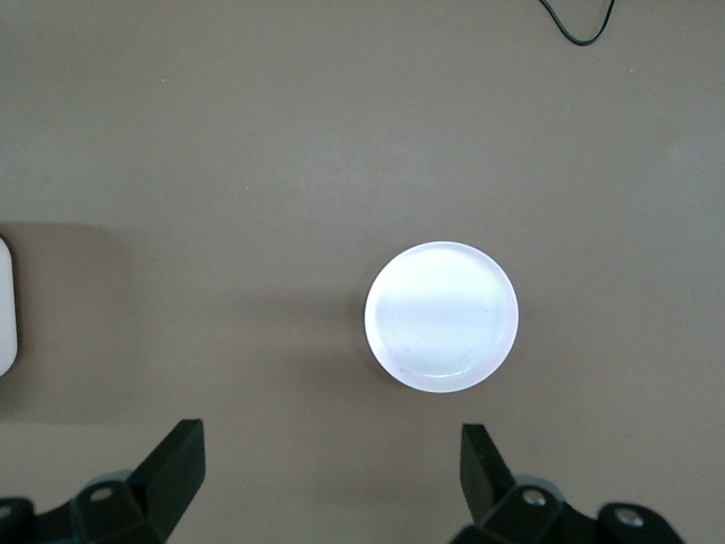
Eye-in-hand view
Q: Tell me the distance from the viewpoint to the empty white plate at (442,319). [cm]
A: 54.4 cm
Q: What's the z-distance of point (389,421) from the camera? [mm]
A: 560 mm
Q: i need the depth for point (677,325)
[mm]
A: 543 mm
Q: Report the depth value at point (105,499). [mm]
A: 103 mm
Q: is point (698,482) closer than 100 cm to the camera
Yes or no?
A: Yes
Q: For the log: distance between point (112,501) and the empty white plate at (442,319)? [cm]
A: 46.7 cm
